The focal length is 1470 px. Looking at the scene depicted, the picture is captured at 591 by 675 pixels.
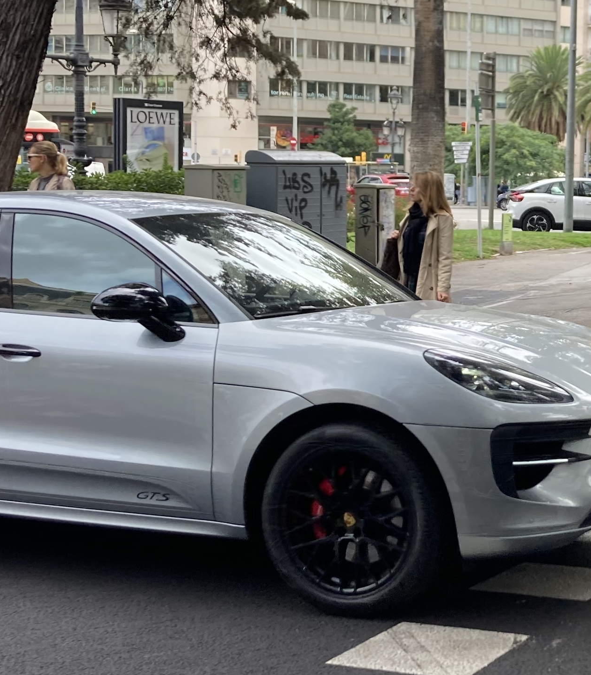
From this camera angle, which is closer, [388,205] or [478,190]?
[388,205]

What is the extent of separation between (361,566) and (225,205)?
2.05m

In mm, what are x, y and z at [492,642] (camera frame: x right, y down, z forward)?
(688, 1066, 5200)

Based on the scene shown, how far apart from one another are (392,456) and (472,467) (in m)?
0.29

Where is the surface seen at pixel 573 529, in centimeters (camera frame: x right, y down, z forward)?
(102, 70, 543)

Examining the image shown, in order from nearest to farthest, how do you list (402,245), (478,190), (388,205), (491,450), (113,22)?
(491,450)
(402,245)
(388,205)
(113,22)
(478,190)

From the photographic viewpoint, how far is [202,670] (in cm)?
493

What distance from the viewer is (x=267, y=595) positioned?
586 cm

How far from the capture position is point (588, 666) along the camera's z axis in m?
4.94

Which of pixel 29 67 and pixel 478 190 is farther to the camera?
pixel 478 190

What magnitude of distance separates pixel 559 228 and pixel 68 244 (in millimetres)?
37277

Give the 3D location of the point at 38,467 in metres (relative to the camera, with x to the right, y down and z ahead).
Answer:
(-1.04, 0.53, 5.97)

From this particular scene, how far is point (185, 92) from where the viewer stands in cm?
2113

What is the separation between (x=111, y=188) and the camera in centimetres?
2018

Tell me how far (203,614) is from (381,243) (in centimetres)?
1235

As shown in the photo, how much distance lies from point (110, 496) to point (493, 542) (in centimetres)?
154

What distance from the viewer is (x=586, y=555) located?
650cm

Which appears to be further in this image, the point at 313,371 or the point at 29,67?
the point at 29,67

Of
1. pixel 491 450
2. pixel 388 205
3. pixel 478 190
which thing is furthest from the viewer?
pixel 478 190

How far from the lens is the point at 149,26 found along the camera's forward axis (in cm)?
1877

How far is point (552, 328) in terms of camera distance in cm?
635

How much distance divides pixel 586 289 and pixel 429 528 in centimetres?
1603

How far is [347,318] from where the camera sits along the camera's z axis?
5955mm
